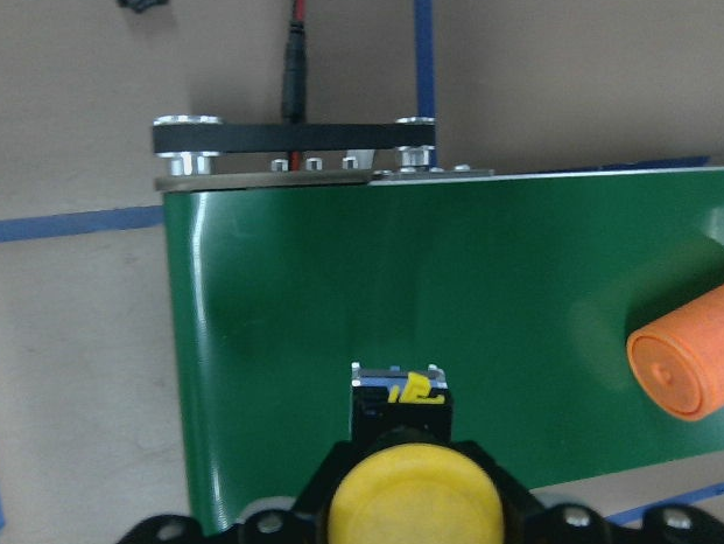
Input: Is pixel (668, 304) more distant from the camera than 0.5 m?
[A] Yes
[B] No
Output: B
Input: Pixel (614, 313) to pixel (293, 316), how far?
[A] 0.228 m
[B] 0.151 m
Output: B
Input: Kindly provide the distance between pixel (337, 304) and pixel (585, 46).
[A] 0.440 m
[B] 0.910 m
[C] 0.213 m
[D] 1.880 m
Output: C
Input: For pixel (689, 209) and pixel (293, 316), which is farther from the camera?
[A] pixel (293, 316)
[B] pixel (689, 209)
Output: B
